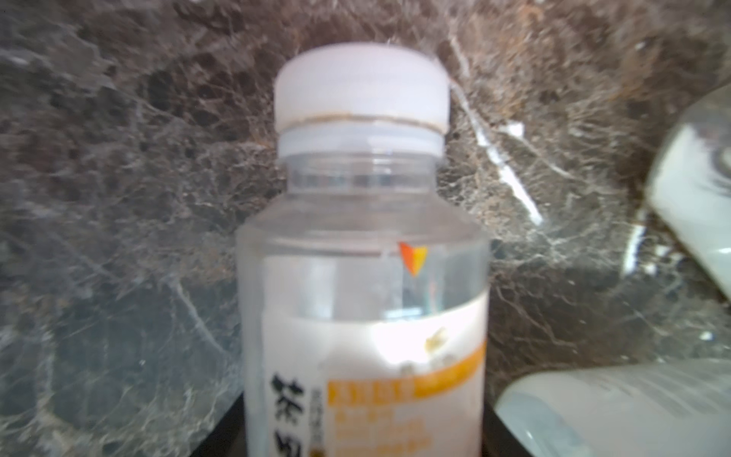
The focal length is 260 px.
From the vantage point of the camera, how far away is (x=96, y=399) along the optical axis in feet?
0.333

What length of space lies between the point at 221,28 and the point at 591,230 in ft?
0.594

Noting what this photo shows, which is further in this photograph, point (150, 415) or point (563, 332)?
point (563, 332)

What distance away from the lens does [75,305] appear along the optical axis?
0.098 meters

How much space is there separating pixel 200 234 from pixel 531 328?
15.3 cm

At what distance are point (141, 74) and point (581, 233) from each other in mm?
197

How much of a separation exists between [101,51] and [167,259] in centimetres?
7.5

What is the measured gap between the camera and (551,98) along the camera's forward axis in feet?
0.379

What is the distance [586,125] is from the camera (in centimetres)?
11.8

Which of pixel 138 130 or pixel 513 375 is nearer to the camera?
pixel 138 130

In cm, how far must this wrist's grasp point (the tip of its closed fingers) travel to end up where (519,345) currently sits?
8.3

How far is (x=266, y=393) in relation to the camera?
2.10 inches

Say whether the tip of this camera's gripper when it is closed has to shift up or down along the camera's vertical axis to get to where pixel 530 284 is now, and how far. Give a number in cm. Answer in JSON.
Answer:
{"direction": "up", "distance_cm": 2.3}

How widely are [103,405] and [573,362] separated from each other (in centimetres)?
20.9

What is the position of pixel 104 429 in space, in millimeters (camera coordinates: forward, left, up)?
(102, 101, -78)

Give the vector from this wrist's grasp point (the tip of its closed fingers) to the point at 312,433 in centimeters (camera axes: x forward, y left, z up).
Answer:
(-4.5, 0.8, 1.3)

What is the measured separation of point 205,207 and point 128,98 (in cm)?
4.6

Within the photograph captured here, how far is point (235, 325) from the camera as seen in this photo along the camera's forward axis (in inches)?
4.16

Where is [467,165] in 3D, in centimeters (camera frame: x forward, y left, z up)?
(11.3, -4.8, 2.2)

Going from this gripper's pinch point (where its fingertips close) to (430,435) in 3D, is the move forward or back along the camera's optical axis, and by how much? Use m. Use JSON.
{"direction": "back", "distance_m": 0.043}

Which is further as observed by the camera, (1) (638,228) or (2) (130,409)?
(1) (638,228)

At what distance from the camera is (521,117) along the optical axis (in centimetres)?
11.4

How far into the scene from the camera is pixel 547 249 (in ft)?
0.396

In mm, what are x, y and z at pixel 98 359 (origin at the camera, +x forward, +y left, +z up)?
(100, 102, -51)

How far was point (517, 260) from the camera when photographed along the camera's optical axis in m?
0.119
